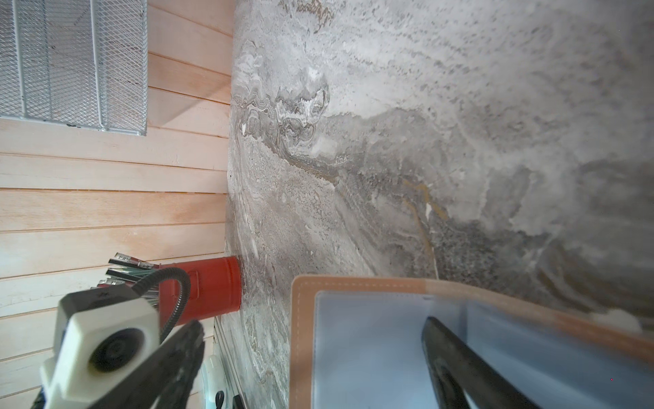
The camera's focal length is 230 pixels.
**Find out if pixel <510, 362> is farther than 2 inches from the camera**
yes

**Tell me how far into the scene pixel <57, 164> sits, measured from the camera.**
38.2 centimeters

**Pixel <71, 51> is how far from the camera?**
34.3 centimeters

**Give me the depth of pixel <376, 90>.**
13.9 centimeters

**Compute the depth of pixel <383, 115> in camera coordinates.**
13.6 centimeters

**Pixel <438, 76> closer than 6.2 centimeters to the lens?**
no

